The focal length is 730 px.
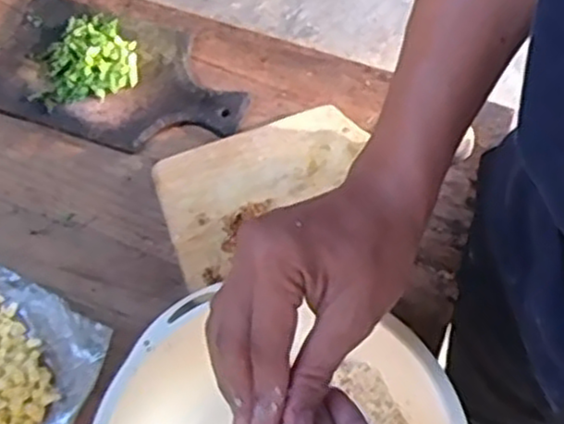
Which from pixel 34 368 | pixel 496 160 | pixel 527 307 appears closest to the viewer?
pixel 527 307

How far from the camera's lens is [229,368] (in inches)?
14.50

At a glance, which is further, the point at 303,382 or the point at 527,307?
the point at 527,307

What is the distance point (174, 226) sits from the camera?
0.643 metres

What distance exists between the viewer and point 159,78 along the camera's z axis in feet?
2.334

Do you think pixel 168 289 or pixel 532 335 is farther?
pixel 168 289

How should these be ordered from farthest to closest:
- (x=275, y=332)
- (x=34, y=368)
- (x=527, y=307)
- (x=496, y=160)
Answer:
(x=34, y=368), (x=496, y=160), (x=527, y=307), (x=275, y=332)

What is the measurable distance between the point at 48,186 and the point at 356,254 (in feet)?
1.352

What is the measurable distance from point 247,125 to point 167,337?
24.2 cm

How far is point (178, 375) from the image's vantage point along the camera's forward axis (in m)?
0.544

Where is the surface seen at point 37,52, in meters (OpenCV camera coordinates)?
(-0.240, -0.157, 0.727)

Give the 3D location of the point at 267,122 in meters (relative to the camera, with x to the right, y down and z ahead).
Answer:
(-0.013, -0.085, 0.690)

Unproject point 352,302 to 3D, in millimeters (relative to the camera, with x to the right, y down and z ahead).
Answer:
(34, 43, 356)

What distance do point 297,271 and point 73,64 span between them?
0.457 m

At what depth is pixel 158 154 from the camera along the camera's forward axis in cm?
69.1

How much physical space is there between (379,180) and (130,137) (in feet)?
1.216

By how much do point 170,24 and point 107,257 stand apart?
25.1 centimetres

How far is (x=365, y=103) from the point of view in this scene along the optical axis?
692 mm

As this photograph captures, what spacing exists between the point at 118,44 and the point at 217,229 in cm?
22.7

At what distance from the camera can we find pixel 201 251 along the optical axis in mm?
632

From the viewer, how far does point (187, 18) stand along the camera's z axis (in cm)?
74.8

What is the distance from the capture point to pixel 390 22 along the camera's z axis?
1.644m

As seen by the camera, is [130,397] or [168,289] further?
[168,289]
